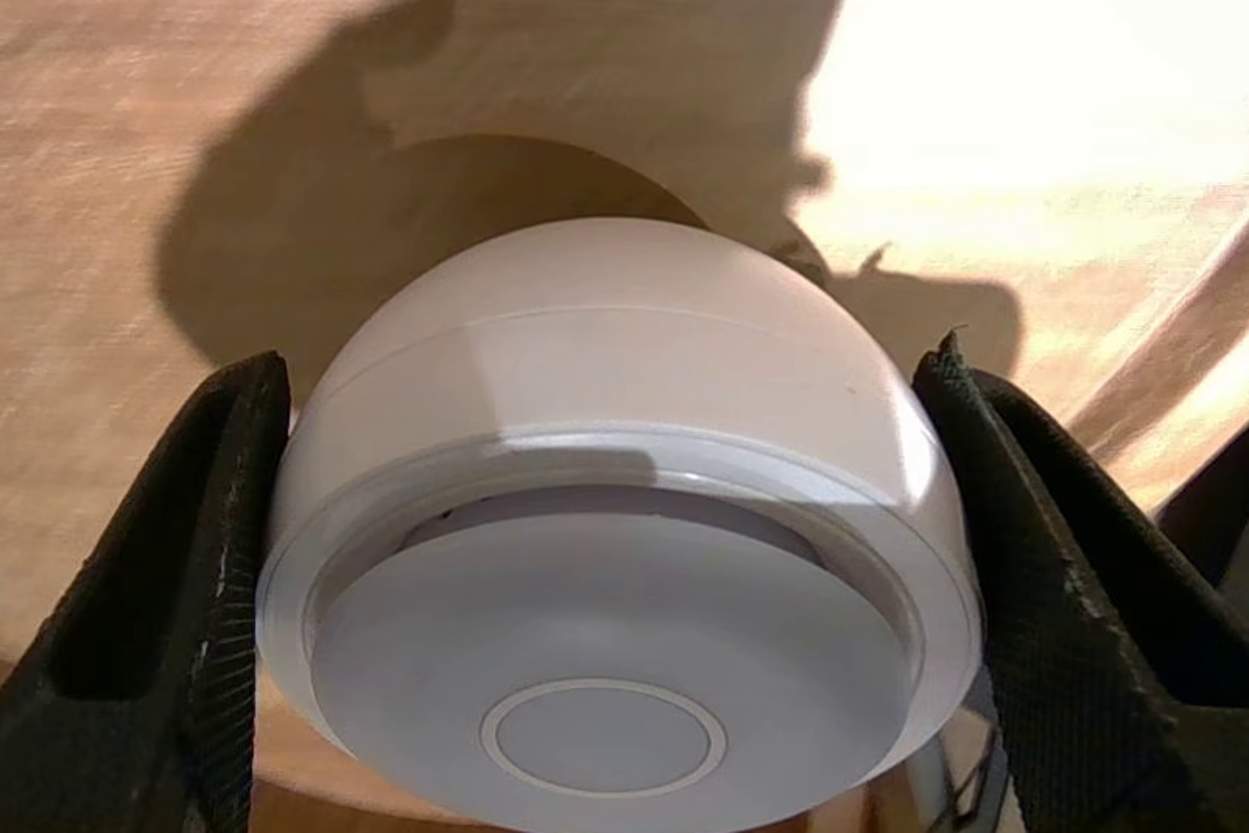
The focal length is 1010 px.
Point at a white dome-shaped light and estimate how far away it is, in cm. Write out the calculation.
Location: (623, 601)
Endpoints: (273, 530), (963, 530)
Apparent span = 963 - 273 = 690 px
Real span ~ 6.0 cm
Depth = focal length * real span / apparent span = 1010 * 6.0 / 690 = 8.8 cm
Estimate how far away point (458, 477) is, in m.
0.081
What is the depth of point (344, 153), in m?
0.144
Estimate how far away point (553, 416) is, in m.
0.079
